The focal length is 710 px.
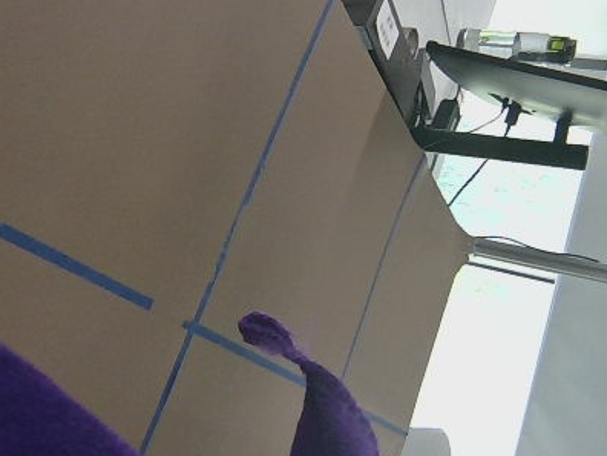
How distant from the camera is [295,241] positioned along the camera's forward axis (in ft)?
2.741

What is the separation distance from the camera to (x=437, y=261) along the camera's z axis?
1328 millimetres

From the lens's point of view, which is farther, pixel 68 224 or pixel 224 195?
pixel 224 195

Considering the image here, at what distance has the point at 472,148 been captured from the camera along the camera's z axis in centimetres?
120.1

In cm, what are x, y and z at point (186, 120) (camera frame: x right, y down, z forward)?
(-10.2, -9.4, 61.9)

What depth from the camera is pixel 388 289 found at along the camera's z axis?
3.717 feet

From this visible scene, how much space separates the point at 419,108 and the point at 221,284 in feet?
2.201

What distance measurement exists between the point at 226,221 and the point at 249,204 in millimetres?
41

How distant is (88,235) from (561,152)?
829mm

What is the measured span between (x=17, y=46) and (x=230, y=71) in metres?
0.237

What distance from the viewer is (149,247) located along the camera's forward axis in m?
0.612

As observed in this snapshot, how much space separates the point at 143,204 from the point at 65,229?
8.3 centimetres

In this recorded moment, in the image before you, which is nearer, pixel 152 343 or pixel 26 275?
pixel 26 275

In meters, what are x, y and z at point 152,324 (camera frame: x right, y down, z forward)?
(-0.134, 0.085, 0.637)

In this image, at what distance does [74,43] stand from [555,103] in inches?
30.02

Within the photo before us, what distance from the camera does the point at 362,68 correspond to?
900 millimetres

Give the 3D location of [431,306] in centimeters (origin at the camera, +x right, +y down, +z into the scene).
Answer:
(24.2, 14.7, 135.4)

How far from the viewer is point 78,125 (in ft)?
1.690

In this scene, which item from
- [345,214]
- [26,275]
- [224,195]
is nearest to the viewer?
[26,275]

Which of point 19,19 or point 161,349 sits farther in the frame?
point 161,349

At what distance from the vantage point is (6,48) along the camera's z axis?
0.450 m

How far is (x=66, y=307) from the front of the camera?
54.3 centimetres

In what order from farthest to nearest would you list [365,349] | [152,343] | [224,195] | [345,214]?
1. [365,349]
2. [345,214]
3. [224,195]
4. [152,343]
